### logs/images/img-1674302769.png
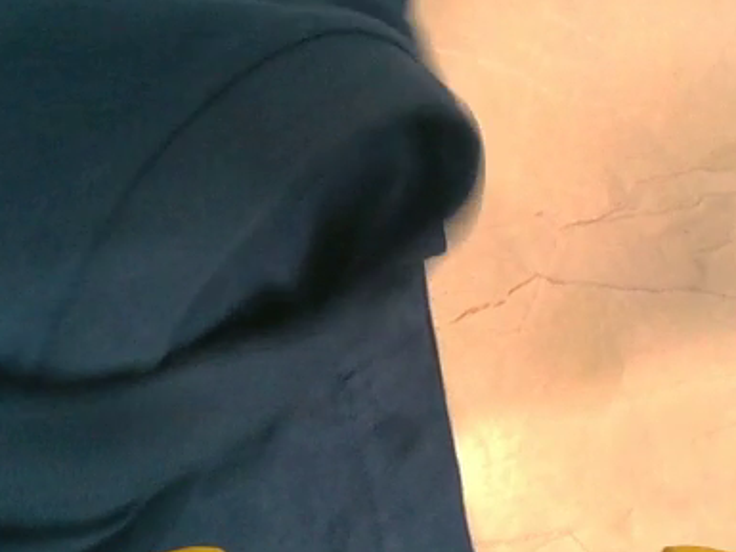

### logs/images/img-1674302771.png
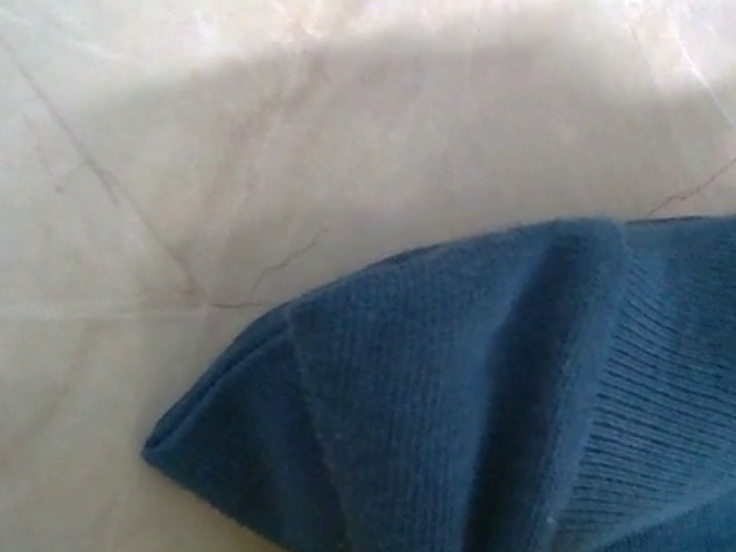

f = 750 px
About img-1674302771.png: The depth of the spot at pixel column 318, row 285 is 82 millimetres.
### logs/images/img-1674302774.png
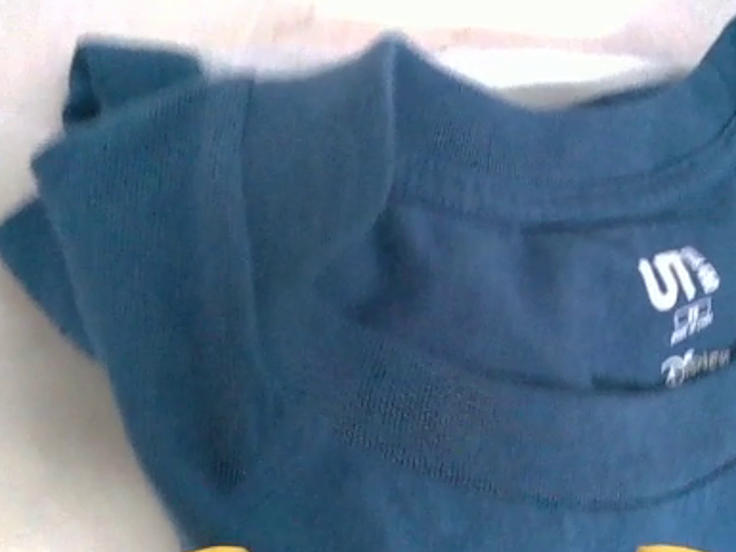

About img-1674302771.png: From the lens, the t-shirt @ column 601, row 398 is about 67 millimetres away.
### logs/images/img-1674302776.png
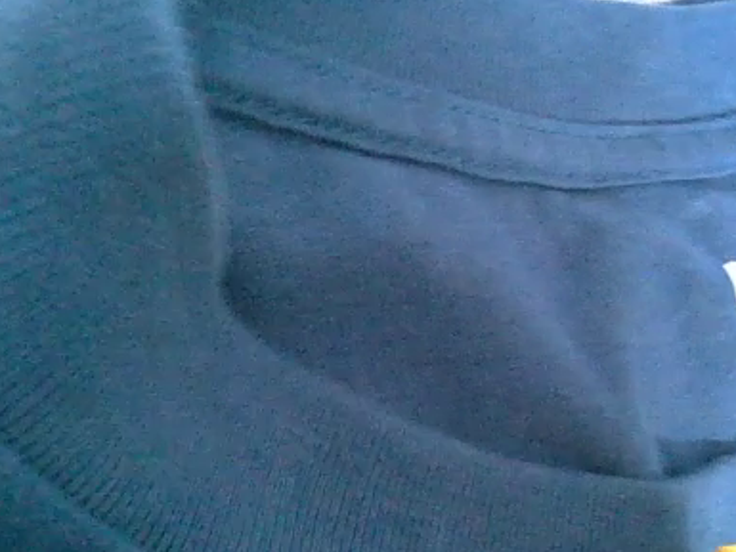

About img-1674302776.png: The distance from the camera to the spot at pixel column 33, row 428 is 73 millimetres.
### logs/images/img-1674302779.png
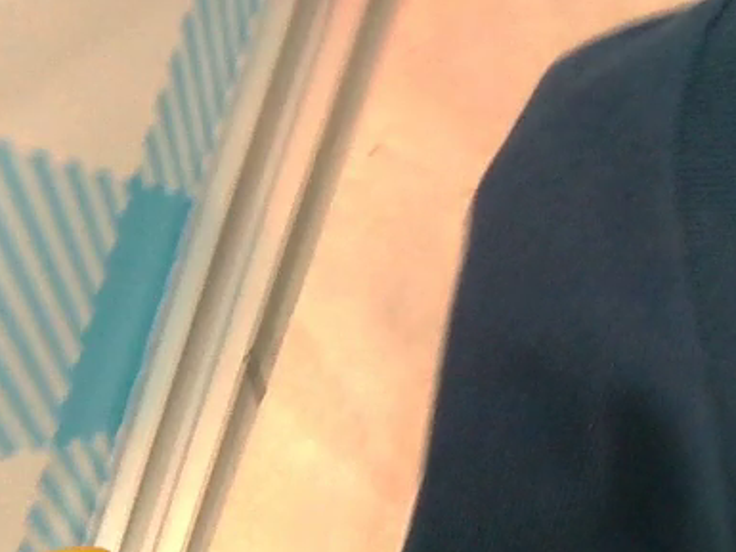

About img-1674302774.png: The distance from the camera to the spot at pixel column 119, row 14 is 147 millimetres.
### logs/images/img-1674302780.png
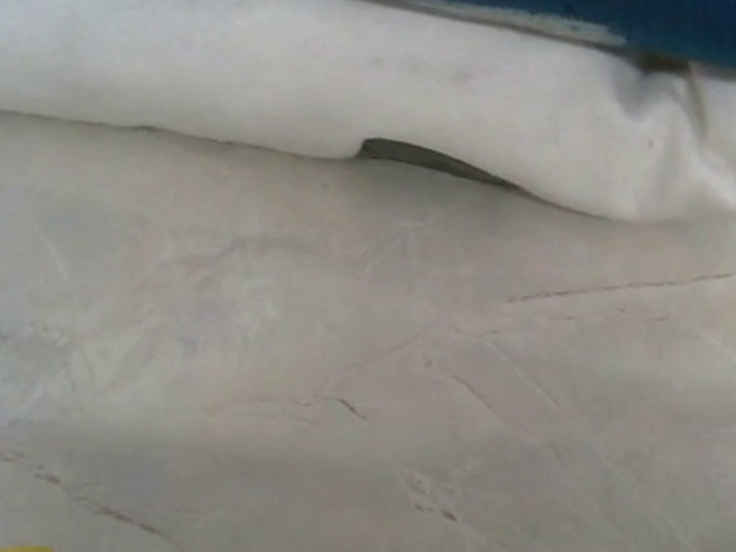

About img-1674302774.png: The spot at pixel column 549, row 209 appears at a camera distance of 152 millimetres.
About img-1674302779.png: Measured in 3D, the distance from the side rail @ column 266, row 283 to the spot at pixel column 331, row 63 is 64 millimetres.
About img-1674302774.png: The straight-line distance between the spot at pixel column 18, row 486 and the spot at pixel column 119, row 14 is 87 millimetres.
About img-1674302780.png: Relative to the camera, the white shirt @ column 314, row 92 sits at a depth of 153 millimetres.
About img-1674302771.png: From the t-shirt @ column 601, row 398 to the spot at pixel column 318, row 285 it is 32 millimetres.
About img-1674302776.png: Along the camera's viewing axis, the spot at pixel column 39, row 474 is 72 millimetres out.
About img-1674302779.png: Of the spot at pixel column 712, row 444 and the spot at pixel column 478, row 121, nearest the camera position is the spot at pixel column 712, row 444.
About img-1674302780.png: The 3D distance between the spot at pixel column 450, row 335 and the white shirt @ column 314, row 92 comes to 56 millimetres.
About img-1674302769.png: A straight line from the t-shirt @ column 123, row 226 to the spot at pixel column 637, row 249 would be 144 millimetres long.
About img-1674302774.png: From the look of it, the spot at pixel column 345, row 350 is 123 millimetres from the camera.
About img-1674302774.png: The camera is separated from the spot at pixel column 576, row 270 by 149 millimetres.
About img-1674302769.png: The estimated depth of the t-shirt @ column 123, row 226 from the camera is 155 millimetres.
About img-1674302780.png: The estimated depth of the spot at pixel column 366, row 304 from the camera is 154 millimetres.
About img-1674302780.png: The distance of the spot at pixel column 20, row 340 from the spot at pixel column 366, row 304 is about 68 millimetres.
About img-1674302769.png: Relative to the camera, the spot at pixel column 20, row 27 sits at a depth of 143 millimetres.
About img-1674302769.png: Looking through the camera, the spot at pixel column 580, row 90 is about 202 millimetres away.
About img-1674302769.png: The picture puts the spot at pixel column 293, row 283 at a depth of 177 millimetres.
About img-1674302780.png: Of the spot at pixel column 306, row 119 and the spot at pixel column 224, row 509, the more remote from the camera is the spot at pixel column 306, row 119.
